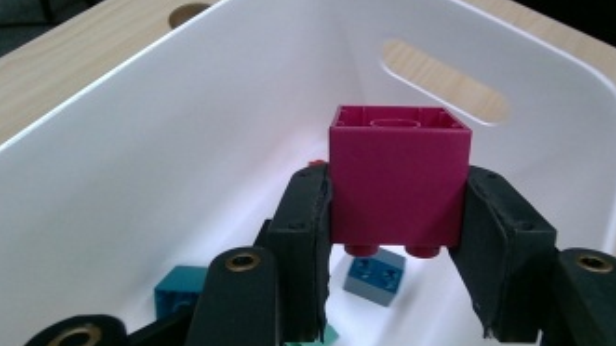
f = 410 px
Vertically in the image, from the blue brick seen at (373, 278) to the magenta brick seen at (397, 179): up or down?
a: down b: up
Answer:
b
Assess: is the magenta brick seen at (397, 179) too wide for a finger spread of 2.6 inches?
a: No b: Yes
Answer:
a
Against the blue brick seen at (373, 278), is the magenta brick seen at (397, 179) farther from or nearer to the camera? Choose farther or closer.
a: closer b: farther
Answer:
a
